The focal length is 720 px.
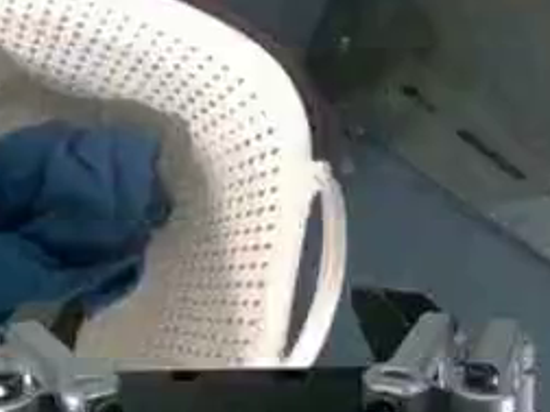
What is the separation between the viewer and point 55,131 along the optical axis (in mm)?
560

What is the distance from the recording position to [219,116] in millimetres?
544

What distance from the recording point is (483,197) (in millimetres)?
838

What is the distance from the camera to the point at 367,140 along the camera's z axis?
2.692ft

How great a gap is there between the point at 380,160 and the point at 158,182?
30.6 centimetres

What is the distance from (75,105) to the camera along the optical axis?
582 mm

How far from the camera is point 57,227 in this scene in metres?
0.547

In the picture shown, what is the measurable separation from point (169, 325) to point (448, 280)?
0.372 meters

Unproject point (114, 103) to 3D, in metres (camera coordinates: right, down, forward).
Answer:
(-0.132, -0.084, 0.574)

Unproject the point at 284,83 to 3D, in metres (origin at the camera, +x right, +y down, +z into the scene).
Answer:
(0.006, -0.085, 0.495)

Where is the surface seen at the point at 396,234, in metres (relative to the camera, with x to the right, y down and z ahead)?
(0.129, 0.029, 0.819)

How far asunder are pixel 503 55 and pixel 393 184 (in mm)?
231

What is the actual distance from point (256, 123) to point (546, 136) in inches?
12.25

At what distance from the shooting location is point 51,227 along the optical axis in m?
0.545

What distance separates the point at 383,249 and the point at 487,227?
14.0cm

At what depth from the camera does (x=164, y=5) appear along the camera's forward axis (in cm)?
46.5

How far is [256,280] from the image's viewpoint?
51.6 cm
